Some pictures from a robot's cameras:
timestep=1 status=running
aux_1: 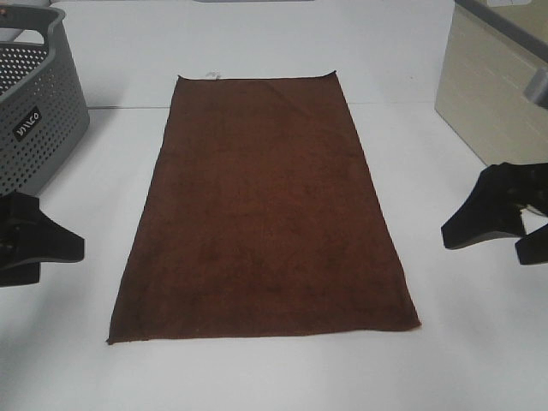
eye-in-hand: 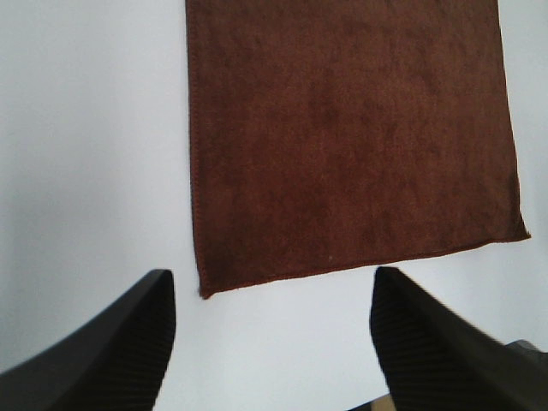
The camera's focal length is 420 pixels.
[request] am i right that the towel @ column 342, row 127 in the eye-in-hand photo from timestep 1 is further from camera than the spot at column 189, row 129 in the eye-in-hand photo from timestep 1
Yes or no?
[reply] Yes
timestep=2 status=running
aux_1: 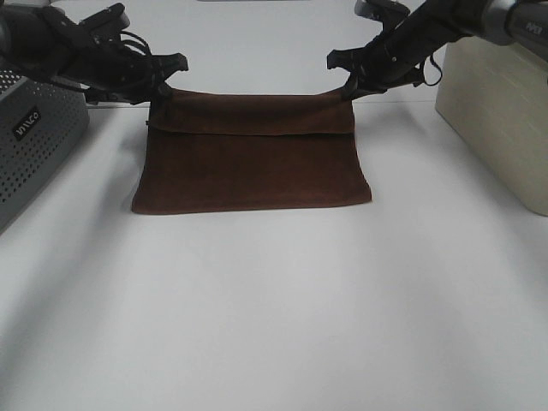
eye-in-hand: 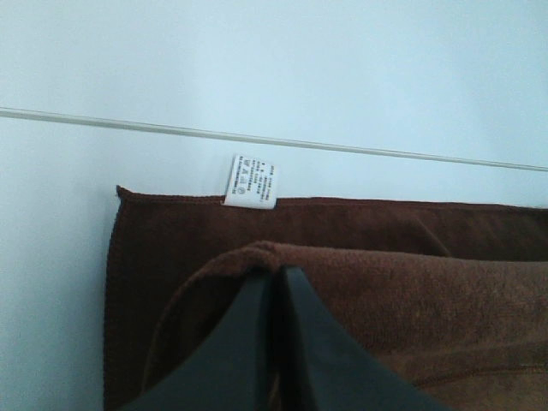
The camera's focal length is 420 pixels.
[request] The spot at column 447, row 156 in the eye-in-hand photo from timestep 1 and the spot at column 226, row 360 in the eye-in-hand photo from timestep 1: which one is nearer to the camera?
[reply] The spot at column 226, row 360 in the eye-in-hand photo from timestep 1
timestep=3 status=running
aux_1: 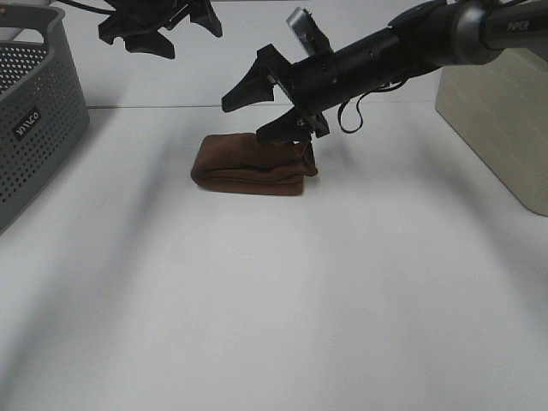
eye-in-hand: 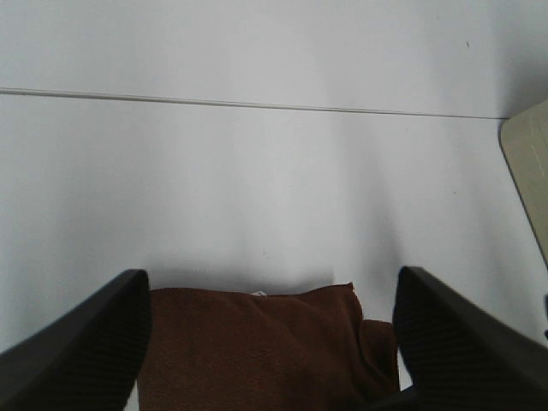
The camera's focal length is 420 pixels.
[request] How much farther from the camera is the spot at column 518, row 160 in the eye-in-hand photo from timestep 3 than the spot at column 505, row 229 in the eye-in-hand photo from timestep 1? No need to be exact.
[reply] 77 millimetres
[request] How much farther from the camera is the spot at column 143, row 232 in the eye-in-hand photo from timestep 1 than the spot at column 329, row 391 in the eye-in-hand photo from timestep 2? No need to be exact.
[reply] 156 millimetres
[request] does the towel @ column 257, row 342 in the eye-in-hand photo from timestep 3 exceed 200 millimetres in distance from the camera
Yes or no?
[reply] Yes
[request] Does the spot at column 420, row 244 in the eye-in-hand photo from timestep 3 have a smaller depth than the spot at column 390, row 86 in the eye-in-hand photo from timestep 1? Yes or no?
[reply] No
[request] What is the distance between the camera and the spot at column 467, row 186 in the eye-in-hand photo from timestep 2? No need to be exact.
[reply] 303 millimetres
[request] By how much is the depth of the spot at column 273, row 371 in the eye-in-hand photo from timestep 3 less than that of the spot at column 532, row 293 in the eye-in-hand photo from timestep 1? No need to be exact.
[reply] 152 millimetres
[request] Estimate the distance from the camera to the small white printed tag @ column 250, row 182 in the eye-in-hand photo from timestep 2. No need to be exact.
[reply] 232 millimetres
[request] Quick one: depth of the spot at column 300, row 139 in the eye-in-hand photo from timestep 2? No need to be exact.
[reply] 259 millimetres
